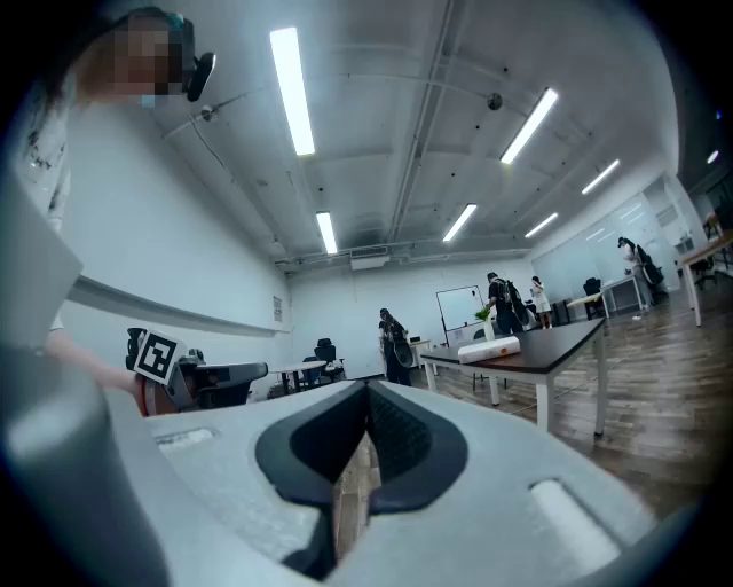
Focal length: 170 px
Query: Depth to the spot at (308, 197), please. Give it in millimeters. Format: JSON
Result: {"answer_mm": 2614}
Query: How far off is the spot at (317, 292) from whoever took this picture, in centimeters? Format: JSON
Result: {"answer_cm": 458.7}
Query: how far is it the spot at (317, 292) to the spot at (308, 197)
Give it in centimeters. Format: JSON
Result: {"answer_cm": 255.4}
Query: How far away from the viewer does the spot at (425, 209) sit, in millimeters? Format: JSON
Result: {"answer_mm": 3829}
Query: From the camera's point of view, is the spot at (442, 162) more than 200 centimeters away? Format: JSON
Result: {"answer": true}
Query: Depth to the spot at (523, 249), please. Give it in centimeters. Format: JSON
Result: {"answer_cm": 471.4}
